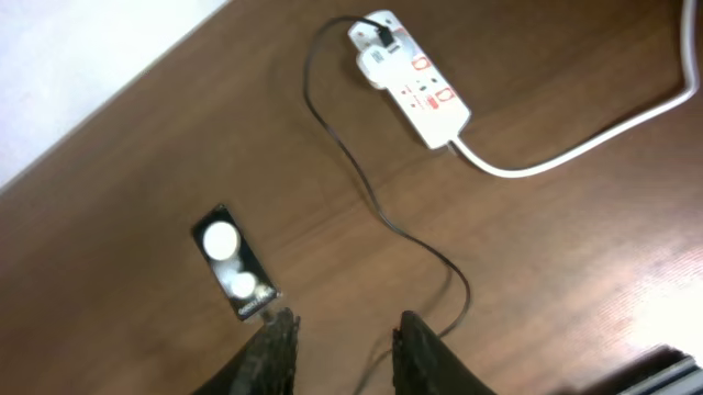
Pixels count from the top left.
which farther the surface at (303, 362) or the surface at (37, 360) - the surface at (37, 360)
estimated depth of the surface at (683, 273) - 15.0 in
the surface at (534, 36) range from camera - 18.1 in
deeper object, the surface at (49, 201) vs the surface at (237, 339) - the surface at (49, 201)
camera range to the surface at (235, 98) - 22.2 in
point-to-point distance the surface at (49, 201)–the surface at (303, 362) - 21.5 in
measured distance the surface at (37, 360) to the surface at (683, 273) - 36.2 in
